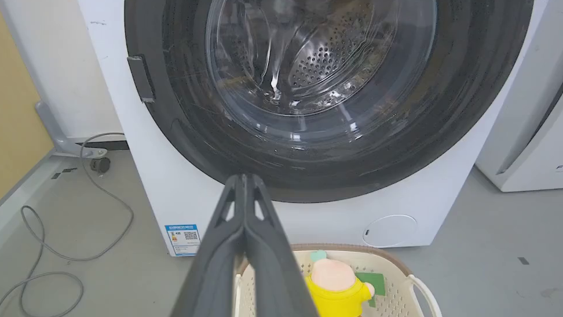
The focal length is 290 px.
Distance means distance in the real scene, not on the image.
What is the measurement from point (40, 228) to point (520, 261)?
4.143ft

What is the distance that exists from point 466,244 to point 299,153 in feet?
1.75

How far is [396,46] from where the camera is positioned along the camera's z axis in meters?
0.42

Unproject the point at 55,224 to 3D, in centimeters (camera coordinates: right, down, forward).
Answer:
(-67.1, 19.6, 75.4)

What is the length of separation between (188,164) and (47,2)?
0.74 metres

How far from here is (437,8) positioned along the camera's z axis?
36.5 centimetres

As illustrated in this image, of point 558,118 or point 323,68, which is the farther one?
point 558,118

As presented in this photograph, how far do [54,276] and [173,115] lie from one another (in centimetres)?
58.3

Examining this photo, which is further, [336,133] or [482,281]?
[482,281]

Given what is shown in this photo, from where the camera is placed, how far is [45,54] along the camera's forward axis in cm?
81.6

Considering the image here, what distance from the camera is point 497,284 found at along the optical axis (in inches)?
24.96

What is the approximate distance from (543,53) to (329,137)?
1.945 ft

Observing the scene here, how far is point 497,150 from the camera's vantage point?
0.85 metres

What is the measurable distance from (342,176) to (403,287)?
21.2cm

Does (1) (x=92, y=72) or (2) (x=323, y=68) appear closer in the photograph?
(2) (x=323, y=68)

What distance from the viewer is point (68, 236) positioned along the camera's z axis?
0.72 meters

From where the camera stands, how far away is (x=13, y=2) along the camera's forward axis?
2.361ft

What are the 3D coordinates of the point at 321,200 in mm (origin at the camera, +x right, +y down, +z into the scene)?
(66, 74, 496)

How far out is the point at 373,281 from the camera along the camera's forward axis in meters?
0.51

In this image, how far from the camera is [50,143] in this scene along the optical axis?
0.91m

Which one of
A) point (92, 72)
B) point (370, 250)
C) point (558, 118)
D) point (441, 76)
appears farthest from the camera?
point (92, 72)

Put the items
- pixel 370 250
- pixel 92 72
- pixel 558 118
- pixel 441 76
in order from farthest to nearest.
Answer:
1. pixel 92 72
2. pixel 558 118
3. pixel 370 250
4. pixel 441 76

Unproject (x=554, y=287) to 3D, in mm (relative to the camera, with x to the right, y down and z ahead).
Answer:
(583, 276, 626)
